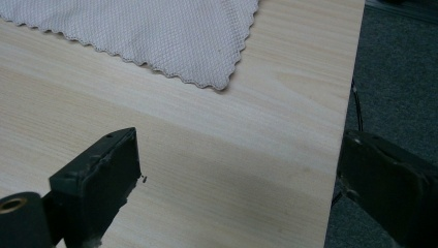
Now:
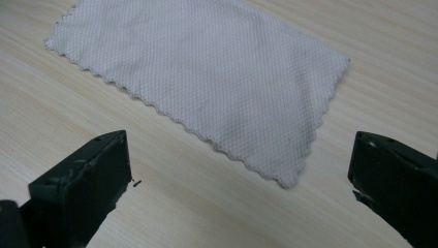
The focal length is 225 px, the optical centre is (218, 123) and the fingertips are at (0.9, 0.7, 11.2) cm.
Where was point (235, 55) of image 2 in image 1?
out of view
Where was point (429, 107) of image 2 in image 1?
[347, 8]
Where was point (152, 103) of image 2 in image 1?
[89, 43]
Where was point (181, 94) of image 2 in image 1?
[116, 31]
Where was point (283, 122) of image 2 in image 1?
[213, 38]
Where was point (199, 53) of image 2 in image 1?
out of view
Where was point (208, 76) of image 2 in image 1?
[140, 13]
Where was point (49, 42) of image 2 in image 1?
out of view
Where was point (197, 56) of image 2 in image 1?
out of view
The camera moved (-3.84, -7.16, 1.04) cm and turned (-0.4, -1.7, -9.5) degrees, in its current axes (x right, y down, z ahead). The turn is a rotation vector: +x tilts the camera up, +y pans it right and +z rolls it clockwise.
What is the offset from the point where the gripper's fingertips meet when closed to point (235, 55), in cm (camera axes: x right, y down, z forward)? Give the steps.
Same point in image 1: out of view, so can't triangulate
Depth by eye ≈ 20.0 cm
Right of the camera = (x - centre x) × depth / focal length = (235 - 218) × 20.0 / 225 = 1.5 cm
Down from the camera = (y - centre y) × depth / focal length = (55 - 123) × 20.0 / 225 = -6.0 cm
Offset = (right, down, depth) - fingertips = (1.5, -6.0, 20.0) - (0.9, 0.7, 11.2) = (0.6, -6.7, 8.8) cm
Between the fingers? no
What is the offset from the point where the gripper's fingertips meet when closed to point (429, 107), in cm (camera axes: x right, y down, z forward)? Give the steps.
Same point in image 1: (347, 8)
Lens distortion: small
Corrected for the turn = (347, 8) rotated by (0.4, 1.7, 9.5) degrees = (374, 28)
Shift in y = 28 - 107 = -79 px
Pixels from centre = 28 - 123 = -95 px
Depth = (focal length × move down - pixels from centre × move ahead) / shift = (225 × (-7.16) - (-95) × 1.04) / (-79) = (-1611 - (-98.8)) / (-79) = -1512.2 / (-79) = 19.1 cm
Right of the camera = (x - centre x) × depth / focal length = (429 - 218) × 19.1 / 225 = 17.9 cm
Down from the camera = (y - centre y) × depth / focal length = (107 - 123) × 19.1 / 225 = -1.4 cm
Offset = (right, down, depth) - fingertips = (17.9, -1.4, 19.1) - (0.9, 0.7, 11.2) = (17.0, -2.1, 7.9) cm
Between the fingers? no
